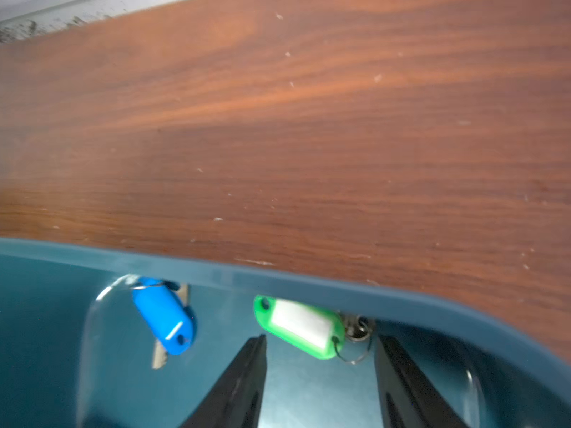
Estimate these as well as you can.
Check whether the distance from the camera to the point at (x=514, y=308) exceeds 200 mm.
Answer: Nope
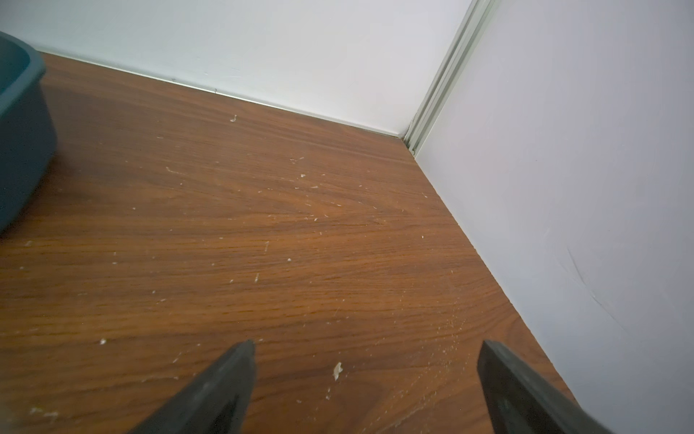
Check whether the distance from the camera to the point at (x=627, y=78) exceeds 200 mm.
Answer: Yep
